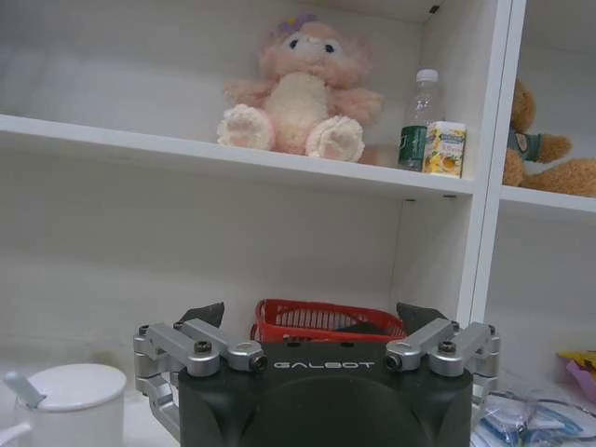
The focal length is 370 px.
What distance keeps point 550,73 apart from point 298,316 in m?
0.698

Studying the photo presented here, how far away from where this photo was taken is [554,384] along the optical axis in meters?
0.726

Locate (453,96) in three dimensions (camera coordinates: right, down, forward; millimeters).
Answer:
(243, -199, 550)

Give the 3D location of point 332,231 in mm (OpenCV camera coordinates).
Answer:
(75, 9, 691)

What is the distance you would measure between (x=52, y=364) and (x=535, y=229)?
0.906 metres

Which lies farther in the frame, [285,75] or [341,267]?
[341,267]

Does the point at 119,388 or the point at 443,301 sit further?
the point at 443,301

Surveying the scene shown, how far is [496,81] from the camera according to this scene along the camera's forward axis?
46.5cm

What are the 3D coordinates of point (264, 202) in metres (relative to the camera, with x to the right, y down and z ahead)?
(-0.053, -0.045, 0.678)

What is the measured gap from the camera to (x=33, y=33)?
0.633 m

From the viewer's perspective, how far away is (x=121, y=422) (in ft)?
1.110

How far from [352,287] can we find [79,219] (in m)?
0.516

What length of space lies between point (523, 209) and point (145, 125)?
655mm

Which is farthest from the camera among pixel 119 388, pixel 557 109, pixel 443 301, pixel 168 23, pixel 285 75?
pixel 557 109

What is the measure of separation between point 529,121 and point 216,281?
62.4cm

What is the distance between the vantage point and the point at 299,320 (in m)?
0.679

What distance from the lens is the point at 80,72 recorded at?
642 mm

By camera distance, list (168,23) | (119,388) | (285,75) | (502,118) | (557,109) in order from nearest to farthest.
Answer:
(119,388) → (502,118) → (285,75) → (168,23) → (557,109)

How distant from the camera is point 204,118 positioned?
664mm

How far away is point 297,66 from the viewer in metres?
0.566

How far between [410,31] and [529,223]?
44.9 cm

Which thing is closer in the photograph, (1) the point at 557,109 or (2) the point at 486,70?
(2) the point at 486,70

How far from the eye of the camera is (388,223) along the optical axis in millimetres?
700
